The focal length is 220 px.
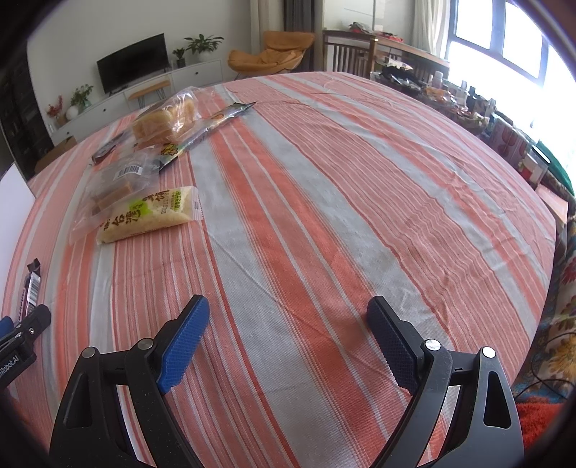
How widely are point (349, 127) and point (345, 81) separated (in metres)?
0.323

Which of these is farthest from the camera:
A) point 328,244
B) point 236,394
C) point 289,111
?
point 289,111

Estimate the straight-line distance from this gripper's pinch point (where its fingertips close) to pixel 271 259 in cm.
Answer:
2.7

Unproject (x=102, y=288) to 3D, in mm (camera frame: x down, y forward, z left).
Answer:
(38, 122, 137)

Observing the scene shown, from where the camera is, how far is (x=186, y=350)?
0.080 meters

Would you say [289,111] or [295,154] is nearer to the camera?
[295,154]

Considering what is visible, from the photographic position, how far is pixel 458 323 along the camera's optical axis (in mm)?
102

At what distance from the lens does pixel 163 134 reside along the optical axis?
222 mm

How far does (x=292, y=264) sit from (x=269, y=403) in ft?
0.269

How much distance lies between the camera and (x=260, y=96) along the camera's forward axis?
13.68 inches

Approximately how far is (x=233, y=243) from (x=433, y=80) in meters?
1.148

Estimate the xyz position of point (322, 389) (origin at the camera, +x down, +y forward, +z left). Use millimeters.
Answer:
(75, 90, -18)

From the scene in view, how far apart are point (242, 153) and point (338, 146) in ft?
0.342

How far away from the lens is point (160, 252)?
0.465 feet

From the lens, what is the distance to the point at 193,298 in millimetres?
106

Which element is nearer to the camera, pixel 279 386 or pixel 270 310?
pixel 279 386

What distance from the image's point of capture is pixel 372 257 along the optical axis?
0.447 feet

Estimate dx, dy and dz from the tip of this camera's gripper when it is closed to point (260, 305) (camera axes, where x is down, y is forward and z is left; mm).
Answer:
(1, -10, 15)

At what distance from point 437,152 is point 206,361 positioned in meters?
0.333

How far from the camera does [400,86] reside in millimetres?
566

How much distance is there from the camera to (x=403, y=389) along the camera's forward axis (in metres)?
0.084

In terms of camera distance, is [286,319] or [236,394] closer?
[236,394]

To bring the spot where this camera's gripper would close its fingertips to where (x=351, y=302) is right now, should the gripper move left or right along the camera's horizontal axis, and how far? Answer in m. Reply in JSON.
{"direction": "right", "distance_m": 0.036}

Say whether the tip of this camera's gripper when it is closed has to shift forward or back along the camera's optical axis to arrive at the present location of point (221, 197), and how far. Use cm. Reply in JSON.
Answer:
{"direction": "forward", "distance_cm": 4.5}

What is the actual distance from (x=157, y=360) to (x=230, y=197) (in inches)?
5.42

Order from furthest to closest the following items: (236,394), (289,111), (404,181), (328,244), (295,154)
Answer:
(289,111) → (295,154) → (404,181) → (328,244) → (236,394)

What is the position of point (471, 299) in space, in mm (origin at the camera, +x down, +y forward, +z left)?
(43, 111, -132)
